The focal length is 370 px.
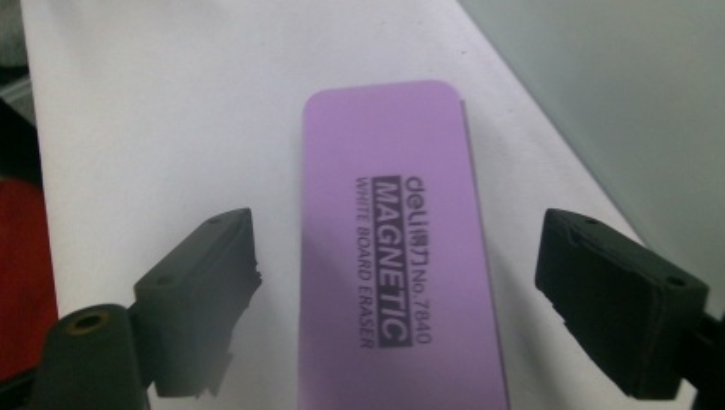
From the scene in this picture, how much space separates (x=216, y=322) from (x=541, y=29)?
0.467 feet

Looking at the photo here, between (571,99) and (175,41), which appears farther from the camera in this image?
(175,41)

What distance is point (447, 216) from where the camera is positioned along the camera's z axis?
103mm

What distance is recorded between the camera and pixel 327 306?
0.099 meters

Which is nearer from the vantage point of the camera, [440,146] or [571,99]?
[440,146]

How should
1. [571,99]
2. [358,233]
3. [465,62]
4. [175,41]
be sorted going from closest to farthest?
[358,233] → [571,99] → [465,62] → [175,41]

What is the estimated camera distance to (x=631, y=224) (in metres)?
0.124

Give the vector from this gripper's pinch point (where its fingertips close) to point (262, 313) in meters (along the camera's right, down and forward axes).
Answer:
(-0.043, 0.031, 0.016)

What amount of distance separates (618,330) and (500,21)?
0.127 meters

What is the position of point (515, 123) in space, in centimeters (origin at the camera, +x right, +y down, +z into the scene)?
(5.9, -3.1, 14.2)

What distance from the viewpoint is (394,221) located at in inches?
4.10

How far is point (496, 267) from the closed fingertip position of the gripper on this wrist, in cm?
4.2

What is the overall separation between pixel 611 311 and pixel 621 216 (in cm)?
7.2

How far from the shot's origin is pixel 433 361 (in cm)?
9.1

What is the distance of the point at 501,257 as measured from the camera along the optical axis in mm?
126

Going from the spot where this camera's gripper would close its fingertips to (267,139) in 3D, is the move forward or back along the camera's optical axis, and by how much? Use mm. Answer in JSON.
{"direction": "forward", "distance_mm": 40}

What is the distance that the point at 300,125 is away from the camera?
0.152 m

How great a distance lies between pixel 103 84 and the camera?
0.173m

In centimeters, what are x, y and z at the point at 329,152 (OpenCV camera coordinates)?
(-1.0, -1.6, 11.3)

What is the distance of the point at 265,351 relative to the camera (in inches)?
4.90

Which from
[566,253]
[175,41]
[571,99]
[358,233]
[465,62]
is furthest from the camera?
[175,41]

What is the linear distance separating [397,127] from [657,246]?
93mm

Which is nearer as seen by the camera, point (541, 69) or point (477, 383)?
point (477, 383)

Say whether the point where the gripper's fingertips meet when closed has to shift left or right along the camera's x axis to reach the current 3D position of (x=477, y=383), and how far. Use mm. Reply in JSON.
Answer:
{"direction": "right", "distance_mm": 19}

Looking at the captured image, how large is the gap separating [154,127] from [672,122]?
188mm

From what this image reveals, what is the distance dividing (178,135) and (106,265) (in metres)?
0.059

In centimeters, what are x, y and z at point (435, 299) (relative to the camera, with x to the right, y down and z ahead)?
(1.9, 2.5, 9.6)
